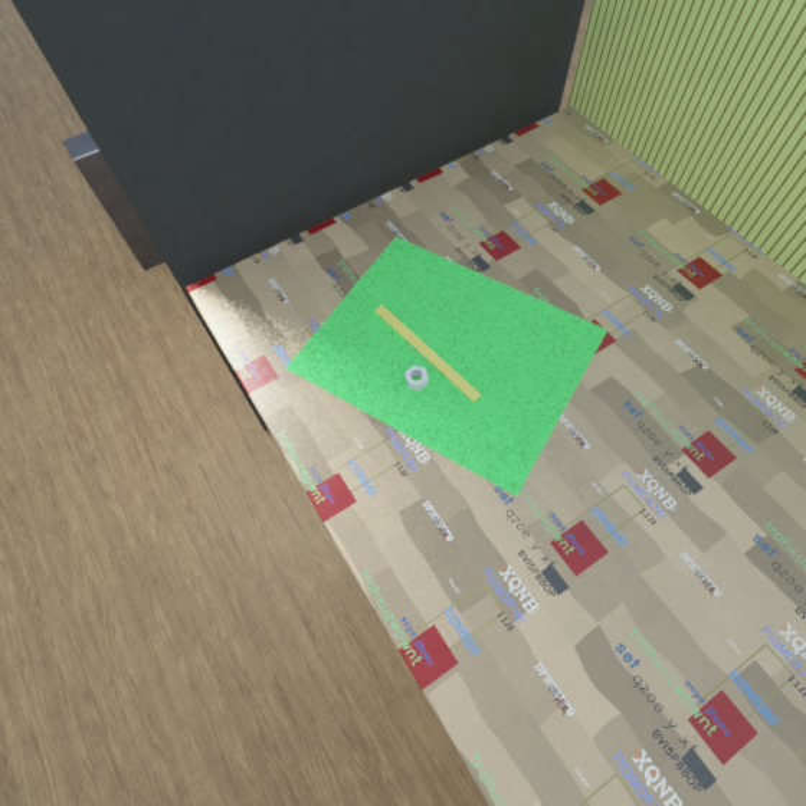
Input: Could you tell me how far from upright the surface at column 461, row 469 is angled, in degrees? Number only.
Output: 88
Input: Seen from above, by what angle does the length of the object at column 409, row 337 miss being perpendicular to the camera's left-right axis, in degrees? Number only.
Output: 38
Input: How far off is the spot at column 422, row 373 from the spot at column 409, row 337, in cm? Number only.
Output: 9
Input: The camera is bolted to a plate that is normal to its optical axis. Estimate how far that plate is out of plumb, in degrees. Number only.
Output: 62
